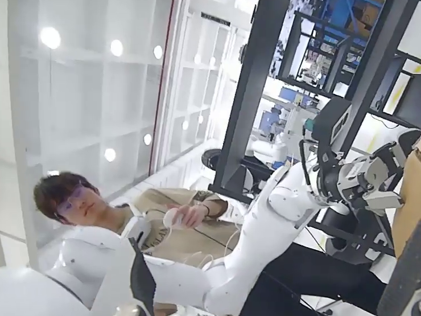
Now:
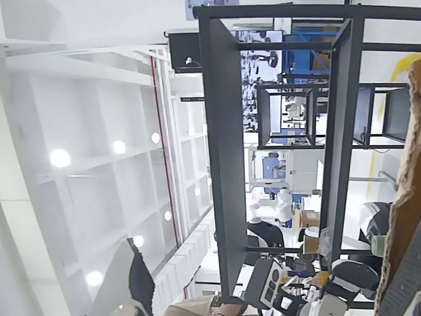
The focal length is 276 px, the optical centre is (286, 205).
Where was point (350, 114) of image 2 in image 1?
[390, 43]
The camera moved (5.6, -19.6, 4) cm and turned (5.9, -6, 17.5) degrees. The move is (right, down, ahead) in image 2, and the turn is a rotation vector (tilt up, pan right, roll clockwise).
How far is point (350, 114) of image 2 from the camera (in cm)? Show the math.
Same point in image 1: (390, 43)
Lens distortion: too large to triangulate
Depth: about 65.2 cm
